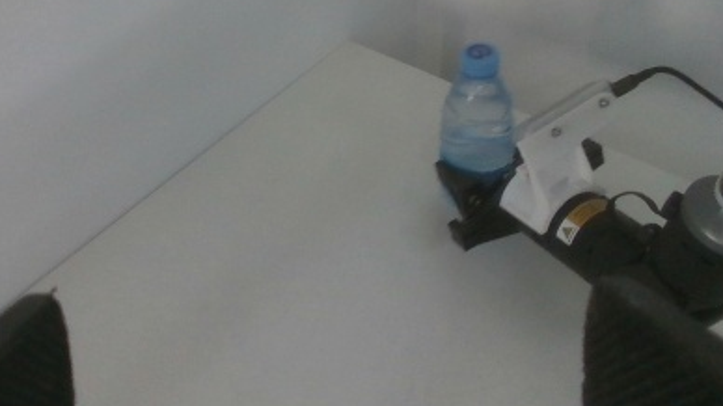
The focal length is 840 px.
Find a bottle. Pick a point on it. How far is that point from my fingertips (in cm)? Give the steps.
Where the fingertips would meet: pixel (333, 339), depth ≈ 11.9 cm
Bottle: pixel (477, 105), depth ≈ 68.9 cm
Forward = object depth - fingertip depth = 68.9 - 11.9 = 57.0 cm
Right of the fingertips ≈ 13.6 cm
Down from the fingertips ≈ -5.4 cm
Distance = √(forward² + right² + down²) = √(57.0² + 13.6² + (-5.4)²) = 58.8 cm
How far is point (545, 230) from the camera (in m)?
0.633
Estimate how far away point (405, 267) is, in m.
0.728
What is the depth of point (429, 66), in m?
1.158
